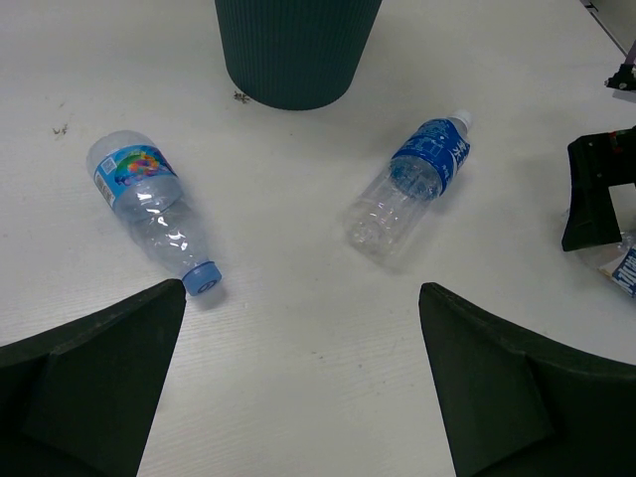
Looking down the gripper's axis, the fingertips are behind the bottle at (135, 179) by 17 centimetres.
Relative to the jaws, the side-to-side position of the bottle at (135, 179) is 15 centimetres left.
